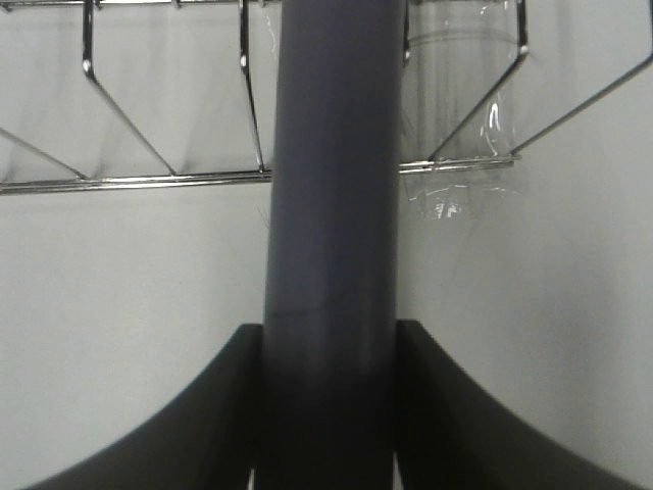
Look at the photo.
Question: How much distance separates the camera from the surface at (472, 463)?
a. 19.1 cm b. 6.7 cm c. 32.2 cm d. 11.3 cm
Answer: b

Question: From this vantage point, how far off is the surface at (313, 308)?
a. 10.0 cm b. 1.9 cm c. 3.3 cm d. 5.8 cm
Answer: a

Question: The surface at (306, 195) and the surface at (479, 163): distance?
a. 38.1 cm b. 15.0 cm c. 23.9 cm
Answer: b

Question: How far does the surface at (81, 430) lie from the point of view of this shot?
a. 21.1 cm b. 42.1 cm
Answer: a

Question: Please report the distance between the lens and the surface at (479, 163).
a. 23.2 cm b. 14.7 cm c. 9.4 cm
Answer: a

